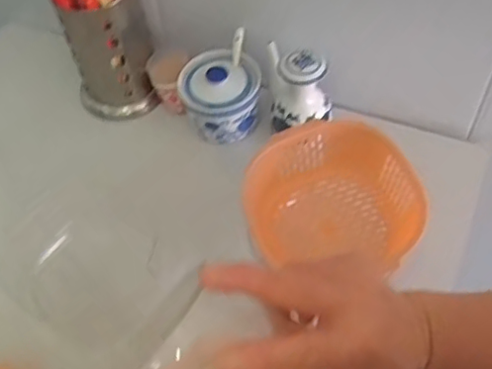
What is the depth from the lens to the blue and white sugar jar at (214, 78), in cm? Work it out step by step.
Opposite edges: (238, 27), (237, 141)
Actual size across the view: about 13.6 cm
Apparent size = sqrt((238 - 237)^2 + (141 - 27)^2) = 114 px
Focal length: about 580 px
Distance from the camera = focal length * actual size / apparent size = 580 * 13.6 / 114 = 69.2 cm
